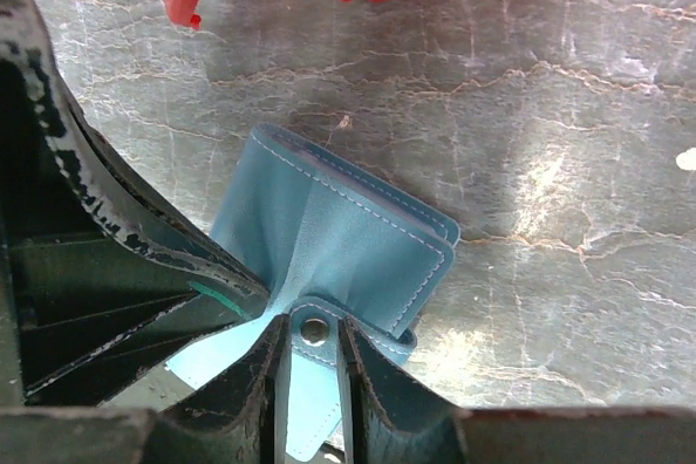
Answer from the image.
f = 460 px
Question: Distance the end effector must still advance to draw level with the card holder at pixel x=340, y=244 in cm? Leave out the unit.
Answer: 1.7

Question: Are the gripper and the card holder at pixel x=340, y=244 aligned to within 4 centimetres?
Answer: Yes.

